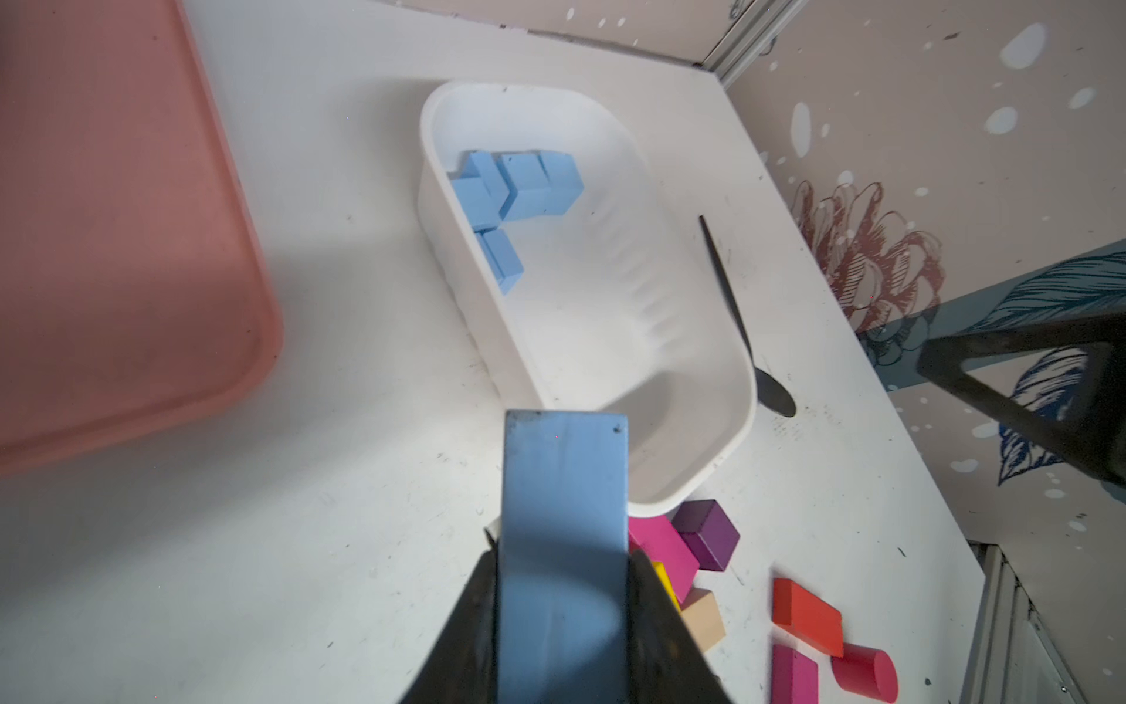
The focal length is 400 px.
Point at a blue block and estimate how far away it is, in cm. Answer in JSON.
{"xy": [565, 553], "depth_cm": 8.5}
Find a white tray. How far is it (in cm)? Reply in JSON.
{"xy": [611, 328], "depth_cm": 30.2}
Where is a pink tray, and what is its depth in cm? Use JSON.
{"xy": [142, 318], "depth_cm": 16.7}
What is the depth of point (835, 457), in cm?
40.0
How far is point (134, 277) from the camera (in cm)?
17.0
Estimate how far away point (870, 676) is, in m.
0.283
